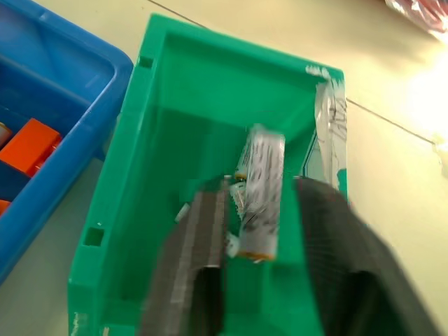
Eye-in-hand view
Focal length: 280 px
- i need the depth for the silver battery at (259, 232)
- about 14.7 cm
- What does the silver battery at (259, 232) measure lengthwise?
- about 7.3 cm
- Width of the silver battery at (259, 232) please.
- about 2.0 cm
